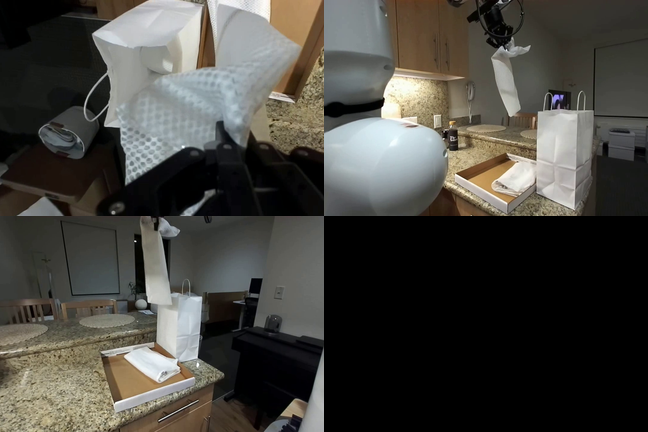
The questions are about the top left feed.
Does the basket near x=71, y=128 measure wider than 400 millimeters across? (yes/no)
yes
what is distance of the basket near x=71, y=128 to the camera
189.5 centimeters
